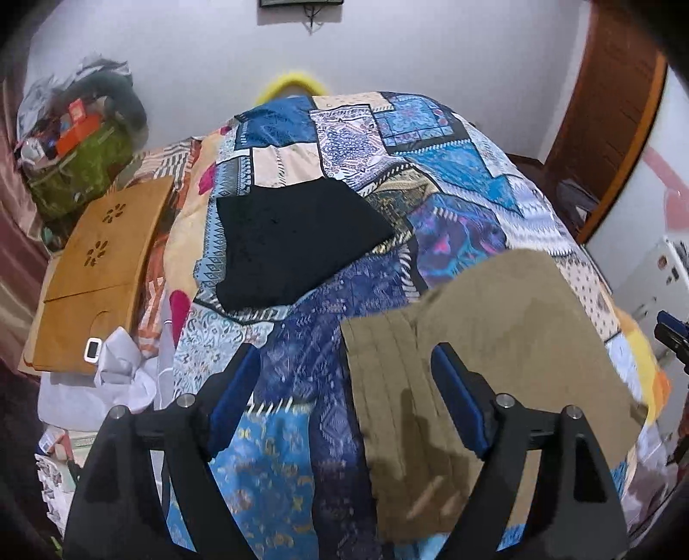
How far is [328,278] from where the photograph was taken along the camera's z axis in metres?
0.350

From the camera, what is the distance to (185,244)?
38.2 centimetres

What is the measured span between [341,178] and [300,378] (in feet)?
1.421

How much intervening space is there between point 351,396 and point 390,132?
643 millimetres

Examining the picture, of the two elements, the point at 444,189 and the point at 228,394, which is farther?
the point at 444,189

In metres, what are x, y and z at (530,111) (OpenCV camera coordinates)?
(1.493, -1.342, 1.424)

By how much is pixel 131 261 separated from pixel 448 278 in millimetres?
539

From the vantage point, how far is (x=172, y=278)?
341mm

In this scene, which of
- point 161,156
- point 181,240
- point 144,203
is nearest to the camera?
point 181,240

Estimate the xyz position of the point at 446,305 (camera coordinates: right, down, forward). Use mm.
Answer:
(87, 24, 217)

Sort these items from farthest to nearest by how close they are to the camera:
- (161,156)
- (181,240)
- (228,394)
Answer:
(161,156)
(181,240)
(228,394)

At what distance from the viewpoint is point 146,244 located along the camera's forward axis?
1.356 feet

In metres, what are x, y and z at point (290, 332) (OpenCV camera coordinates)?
(-0.064, 0.063, 0.295)

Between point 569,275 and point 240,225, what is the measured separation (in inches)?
24.20

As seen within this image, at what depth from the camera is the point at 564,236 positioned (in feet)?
1.536

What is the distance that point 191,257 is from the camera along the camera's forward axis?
1.181 feet

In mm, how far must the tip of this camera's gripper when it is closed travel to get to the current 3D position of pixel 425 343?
91

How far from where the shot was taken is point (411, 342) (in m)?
0.197

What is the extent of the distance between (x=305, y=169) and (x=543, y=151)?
8.021ft

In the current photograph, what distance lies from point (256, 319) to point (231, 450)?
181 millimetres

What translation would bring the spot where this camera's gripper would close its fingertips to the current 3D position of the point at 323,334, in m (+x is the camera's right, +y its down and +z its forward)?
(-0.023, 0.025, 0.145)

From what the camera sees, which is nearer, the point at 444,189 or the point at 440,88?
the point at 444,189

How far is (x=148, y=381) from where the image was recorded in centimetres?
29.6

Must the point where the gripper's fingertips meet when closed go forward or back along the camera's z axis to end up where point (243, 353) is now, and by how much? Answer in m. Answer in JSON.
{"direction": "back", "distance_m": 0.034}

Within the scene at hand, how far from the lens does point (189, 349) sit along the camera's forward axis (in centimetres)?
29.2

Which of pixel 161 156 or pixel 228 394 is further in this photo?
pixel 161 156

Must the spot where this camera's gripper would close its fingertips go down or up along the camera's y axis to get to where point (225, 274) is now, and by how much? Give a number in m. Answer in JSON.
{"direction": "up", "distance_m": 0.040}
